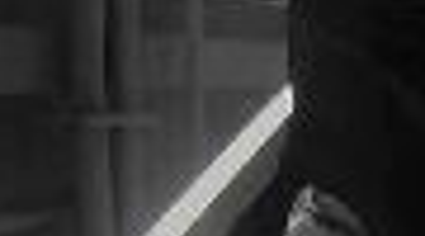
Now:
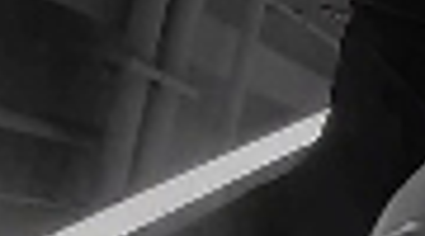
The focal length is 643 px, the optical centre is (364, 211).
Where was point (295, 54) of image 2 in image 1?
[245, 33]
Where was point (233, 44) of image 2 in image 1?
[181, 52]
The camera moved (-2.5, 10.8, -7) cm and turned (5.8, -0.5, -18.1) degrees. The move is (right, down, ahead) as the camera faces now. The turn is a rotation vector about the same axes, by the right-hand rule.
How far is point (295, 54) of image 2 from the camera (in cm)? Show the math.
In image 1: (245, 33)
Lens distortion: too large to triangulate
Depth by eye: about 389.2 cm
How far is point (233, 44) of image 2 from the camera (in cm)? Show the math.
In image 1: (181, 52)
Lens distortion: too large to triangulate
Depth by eye: about 344.2 cm
